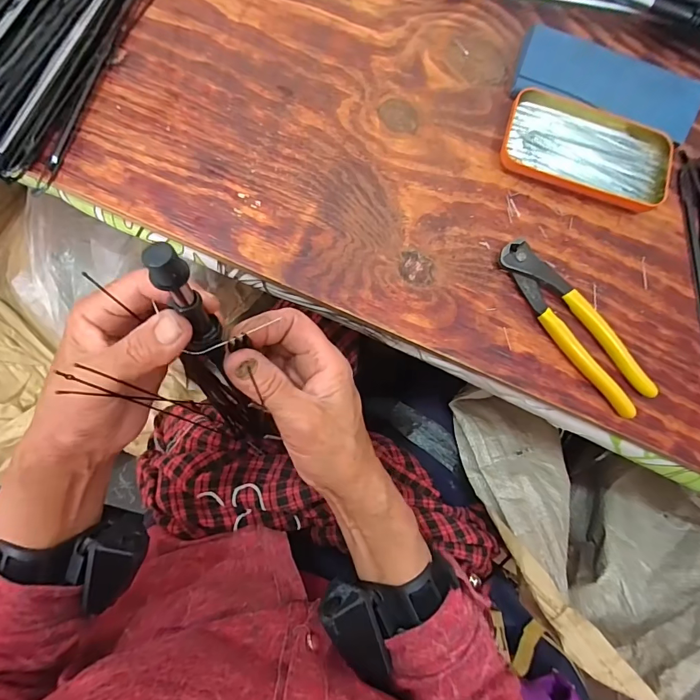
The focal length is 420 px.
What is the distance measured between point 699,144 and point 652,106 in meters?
0.06

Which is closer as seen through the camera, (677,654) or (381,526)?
(381,526)

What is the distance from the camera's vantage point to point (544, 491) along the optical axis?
0.48 meters

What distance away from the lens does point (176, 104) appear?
344 millimetres

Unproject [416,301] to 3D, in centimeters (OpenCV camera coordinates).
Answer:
(5.4, -4.0, 34.1)

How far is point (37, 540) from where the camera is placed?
0.27 meters

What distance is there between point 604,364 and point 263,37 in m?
0.40

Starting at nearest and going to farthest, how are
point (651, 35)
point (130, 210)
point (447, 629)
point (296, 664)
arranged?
point (296, 664)
point (447, 629)
point (130, 210)
point (651, 35)

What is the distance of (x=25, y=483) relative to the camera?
25.1 cm

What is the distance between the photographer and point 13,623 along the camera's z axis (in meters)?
0.26

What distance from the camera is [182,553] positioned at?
0.40 meters

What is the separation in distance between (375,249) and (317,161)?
9.0cm

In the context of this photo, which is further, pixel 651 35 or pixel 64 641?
pixel 651 35

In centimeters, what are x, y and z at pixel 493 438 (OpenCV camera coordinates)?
(17.4, 10.8, 50.9)

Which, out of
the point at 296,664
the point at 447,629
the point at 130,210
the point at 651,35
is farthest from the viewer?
the point at 651,35

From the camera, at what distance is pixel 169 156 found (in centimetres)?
33.8

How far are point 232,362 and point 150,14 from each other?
326mm

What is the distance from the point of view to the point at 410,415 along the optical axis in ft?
1.79

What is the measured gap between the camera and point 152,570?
1.300 feet

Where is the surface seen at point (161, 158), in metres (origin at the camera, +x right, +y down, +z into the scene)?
(-0.152, -0.154, 0.337)

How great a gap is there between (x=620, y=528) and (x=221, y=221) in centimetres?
59.7

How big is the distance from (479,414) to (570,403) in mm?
208

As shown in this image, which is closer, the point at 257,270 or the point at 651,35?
the point at 257,270
